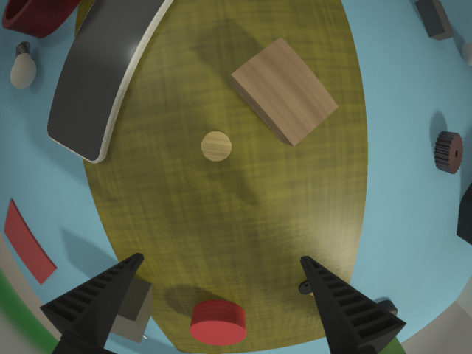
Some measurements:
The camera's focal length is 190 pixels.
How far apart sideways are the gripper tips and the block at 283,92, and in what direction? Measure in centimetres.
3.2 right
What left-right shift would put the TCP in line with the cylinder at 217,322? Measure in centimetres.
0.5 left
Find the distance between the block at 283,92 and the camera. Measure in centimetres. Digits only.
8.5
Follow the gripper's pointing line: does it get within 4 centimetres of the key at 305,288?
No
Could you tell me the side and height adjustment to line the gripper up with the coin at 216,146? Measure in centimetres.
0.2 left / 6.4 up
